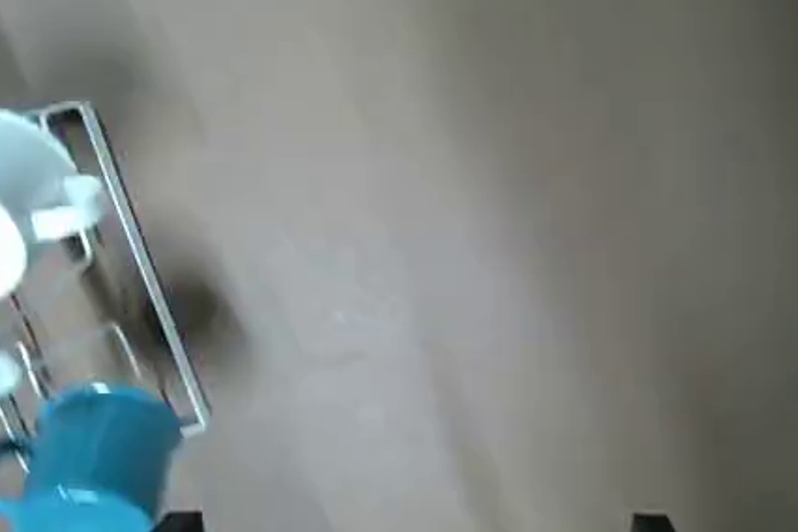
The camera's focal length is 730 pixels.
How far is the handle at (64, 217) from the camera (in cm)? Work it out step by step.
Real size: about 4.0 cm
Endpoints: (43, 240), (99, 180)
Size in the image = sqrt((99 - 43)^2 + (240 - 180)^2) = 82 px
Distance from the camera = focal length * real size / size in the image = 730 * 4.0 / 82 = 35.6 cm
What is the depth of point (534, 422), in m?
0.519
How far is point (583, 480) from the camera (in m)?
0.532
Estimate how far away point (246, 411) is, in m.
0.512
